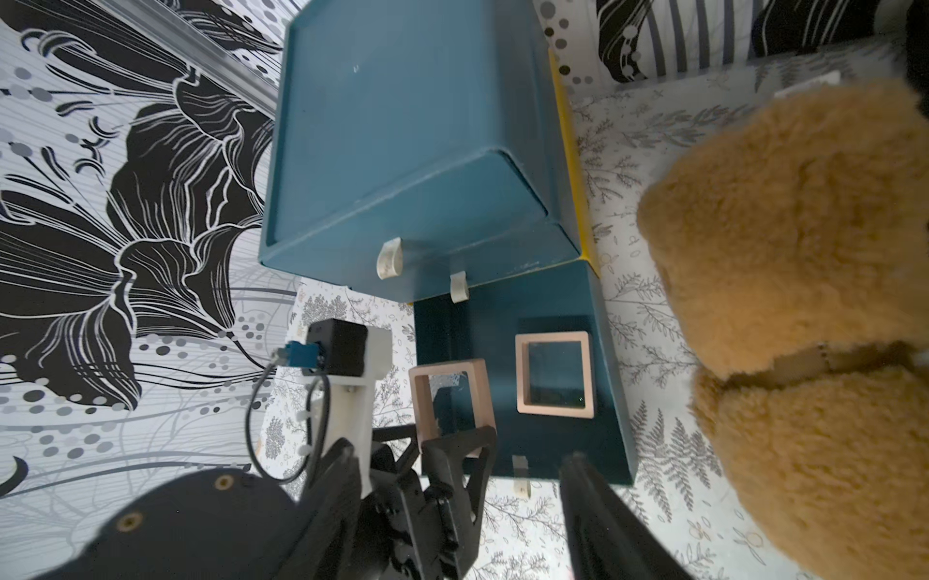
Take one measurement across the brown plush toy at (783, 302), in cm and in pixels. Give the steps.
Actual size ≈ 21.7 cm
Edges: (783, 99), (783, 551)
Apparent size = 551 - 99 = 452 px
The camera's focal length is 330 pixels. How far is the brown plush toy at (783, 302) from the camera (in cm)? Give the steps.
Depth = focal length × actual size / apparent size = 330 × 21.7 / 452 = 15.8 cm
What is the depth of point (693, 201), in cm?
17.9
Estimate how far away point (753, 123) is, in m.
0.15
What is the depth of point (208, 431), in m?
0.58
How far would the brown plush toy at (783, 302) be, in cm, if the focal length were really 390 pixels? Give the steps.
Depth = focal length × actual size / apparent size = 390 × 21.7 / 452 = 18.7 cm
